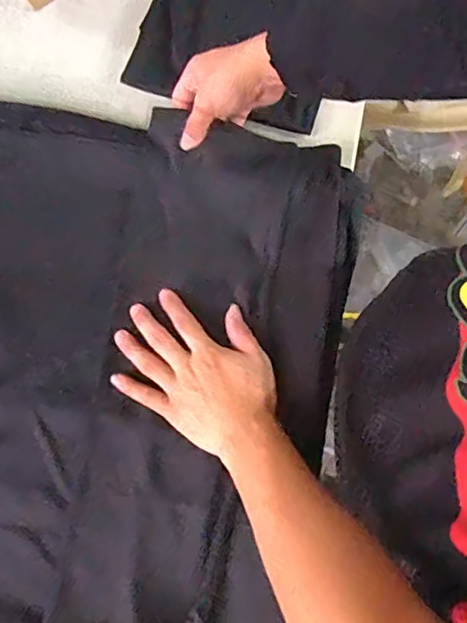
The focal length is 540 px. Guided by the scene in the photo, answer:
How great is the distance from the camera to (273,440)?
46.5 centimetres

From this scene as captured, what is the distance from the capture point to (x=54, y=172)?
1.854 feet

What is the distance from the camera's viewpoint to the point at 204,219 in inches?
21.93

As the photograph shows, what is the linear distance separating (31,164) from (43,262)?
104 mm

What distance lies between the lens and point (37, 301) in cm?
55.9

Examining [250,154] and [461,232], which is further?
[461,232]

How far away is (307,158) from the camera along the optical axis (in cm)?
55.8

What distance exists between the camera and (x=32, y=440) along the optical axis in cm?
55.3

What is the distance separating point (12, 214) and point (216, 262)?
214 mm

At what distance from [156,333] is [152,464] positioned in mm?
125

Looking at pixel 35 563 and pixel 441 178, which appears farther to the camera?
pixel 441 178

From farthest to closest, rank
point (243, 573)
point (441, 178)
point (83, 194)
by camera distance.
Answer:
point (441, 178), point (83, 194), point (243, 573)

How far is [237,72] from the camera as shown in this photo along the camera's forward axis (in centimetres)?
46.5

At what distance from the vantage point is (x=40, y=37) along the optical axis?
2.053 ft

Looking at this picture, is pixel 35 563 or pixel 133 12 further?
pixel 133 12

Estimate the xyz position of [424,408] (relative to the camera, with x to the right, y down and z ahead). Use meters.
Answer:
(0.130, 0.064, 0.367)

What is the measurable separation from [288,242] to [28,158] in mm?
284

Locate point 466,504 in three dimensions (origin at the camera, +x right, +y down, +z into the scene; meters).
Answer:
(0.131, 0.106, 0.307)

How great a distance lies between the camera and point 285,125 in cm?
59.5

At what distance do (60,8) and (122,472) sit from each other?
1.717 ft

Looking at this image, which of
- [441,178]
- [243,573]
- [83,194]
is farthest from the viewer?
[441,178]

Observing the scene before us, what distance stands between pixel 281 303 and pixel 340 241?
0.09 meters

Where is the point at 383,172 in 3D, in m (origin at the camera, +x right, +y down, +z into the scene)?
(0.397, -0.370, 1.385)
